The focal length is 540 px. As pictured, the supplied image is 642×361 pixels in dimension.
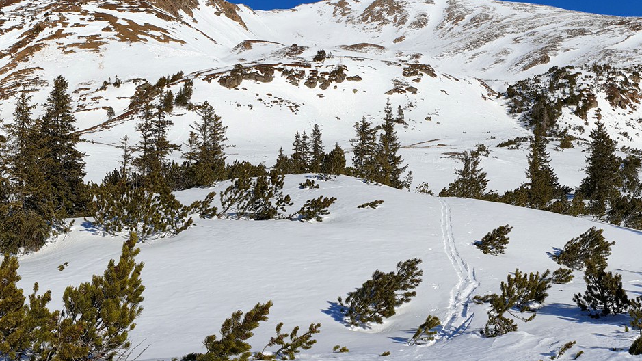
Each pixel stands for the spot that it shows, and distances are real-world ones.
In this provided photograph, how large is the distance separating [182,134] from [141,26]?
40.1 meters

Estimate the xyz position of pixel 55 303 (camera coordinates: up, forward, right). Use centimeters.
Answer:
(-222, 1129, -469)

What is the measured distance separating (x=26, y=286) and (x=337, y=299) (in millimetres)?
6077

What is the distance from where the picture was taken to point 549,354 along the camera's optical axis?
23.7 ft

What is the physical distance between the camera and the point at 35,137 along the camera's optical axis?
22592 millimetres

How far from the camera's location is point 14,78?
5967 cm

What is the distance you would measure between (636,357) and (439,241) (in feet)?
29.6

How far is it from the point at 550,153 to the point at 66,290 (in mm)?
42097

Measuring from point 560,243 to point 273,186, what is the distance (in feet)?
30.5

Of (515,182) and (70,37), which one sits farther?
(70,37)

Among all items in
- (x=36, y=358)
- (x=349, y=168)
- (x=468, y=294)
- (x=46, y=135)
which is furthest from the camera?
(x=349, y=168)

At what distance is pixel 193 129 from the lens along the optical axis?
45802 mm

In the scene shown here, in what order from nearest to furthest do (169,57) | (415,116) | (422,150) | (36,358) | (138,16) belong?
1. (36,358)
2. (422,150)
3. (415,116)
4. (169,57)
5. (138,16)

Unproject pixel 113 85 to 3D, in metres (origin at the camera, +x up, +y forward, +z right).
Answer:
(9.34, 56.28, -19.11)

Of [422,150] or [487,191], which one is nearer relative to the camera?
[487,191]

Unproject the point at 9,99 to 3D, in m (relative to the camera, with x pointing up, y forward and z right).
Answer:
(7.36, 53.49, -26.40)

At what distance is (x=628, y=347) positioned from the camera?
7.07 m

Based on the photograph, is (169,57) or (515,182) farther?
(169,57)

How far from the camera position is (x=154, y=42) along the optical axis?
73.0 meters

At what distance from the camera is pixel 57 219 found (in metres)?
16.4

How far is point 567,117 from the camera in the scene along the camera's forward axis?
51.2 m

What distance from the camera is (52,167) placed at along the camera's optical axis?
21.5 meters

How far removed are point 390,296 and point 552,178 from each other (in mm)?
22538
